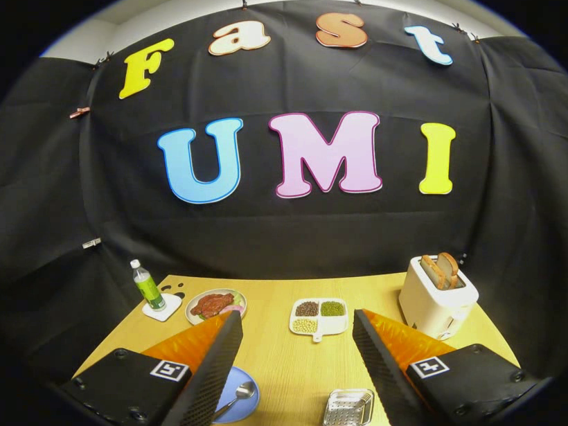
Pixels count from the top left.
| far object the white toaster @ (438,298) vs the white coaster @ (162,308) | the white coaster |
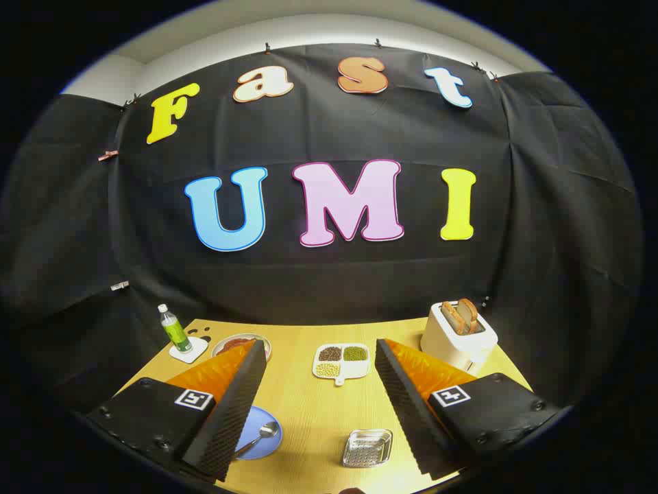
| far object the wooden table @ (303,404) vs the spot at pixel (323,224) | the spot at pixel (323,224) |
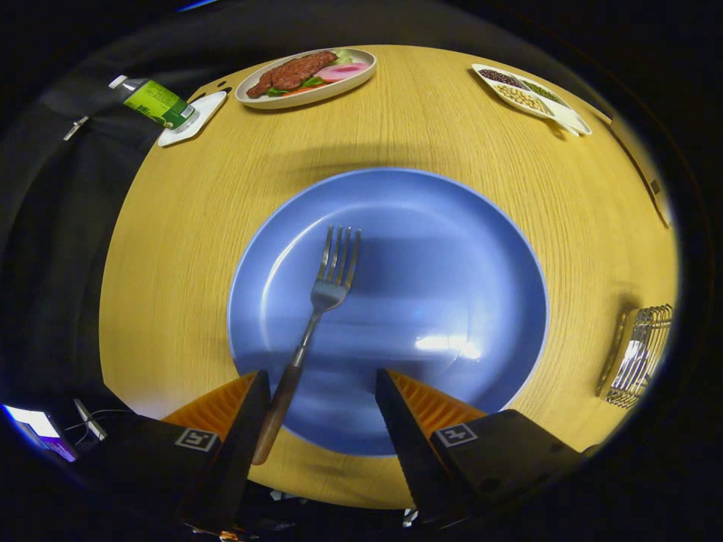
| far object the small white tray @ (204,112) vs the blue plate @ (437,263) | the small white tray |
